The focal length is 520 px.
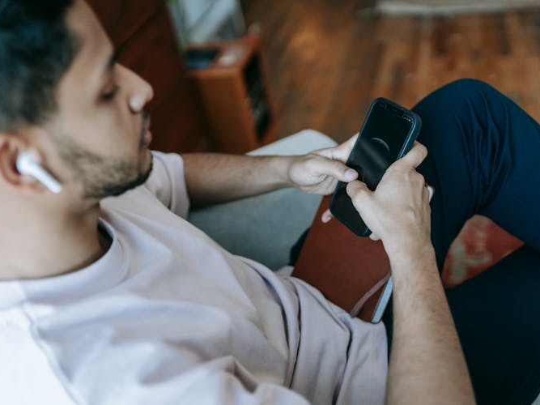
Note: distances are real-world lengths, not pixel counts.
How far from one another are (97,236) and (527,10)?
2895 mm

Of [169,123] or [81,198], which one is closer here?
[81,198]

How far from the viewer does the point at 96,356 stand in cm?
58

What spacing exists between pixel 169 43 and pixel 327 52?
1.30 metres

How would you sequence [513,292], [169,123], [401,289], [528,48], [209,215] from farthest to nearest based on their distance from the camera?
[528,48]
[169,123]
[209,215]
[513,292]
[401,289]

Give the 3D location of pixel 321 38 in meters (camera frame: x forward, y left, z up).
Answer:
(3.11, -0.31, 0.99)

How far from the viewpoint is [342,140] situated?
85.0 inches

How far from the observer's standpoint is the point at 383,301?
34.3 inches

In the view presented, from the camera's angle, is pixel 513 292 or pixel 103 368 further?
pixel 513 292

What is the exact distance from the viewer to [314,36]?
3151mm

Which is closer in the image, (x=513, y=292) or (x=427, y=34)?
(x=513, y=292)

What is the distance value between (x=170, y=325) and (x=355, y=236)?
401mm

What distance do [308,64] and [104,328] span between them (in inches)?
96.8

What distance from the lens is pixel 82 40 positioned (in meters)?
0.59

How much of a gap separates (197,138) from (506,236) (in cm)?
119

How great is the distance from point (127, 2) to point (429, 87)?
1385 mm

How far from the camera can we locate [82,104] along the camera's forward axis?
59 centimetres

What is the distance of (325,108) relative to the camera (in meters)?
2.43

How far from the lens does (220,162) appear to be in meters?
1.13

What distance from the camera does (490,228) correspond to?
1610mm

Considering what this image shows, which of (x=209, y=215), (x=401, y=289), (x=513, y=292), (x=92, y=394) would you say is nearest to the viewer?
(x=92, y=394)

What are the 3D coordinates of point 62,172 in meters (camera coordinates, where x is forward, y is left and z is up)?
(0.60, 0.24, 0.03)

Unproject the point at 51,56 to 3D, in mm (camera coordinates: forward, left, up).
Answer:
(558, 236, 158)
